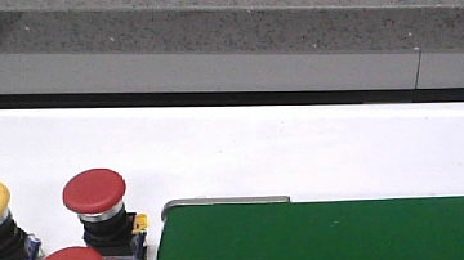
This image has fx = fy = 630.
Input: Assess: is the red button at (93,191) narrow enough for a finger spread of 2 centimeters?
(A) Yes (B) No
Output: (B) No
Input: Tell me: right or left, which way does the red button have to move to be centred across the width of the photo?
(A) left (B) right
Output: (B) right
